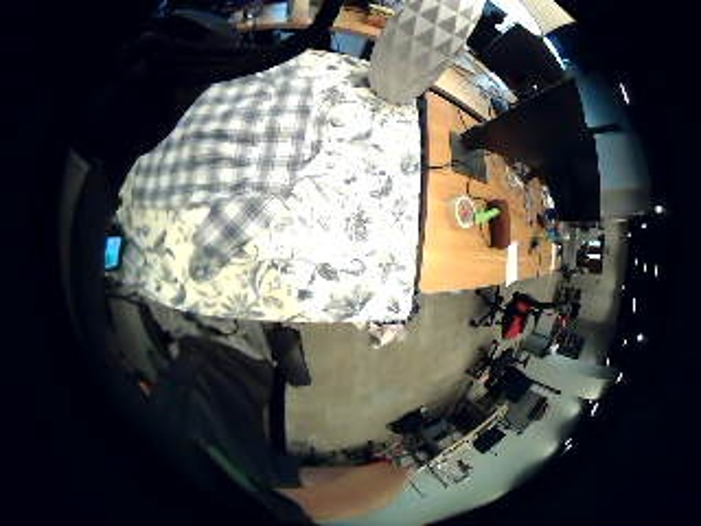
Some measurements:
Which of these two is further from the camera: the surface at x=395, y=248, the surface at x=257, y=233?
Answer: the surface at x=395, y=248
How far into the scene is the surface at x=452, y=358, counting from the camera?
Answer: roughly 1.535 m
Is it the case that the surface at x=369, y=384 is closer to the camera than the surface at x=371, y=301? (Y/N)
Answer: N
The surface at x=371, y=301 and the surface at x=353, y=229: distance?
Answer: roughly 0.187 m
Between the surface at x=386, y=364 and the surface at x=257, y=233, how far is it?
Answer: roughly 1.585 m
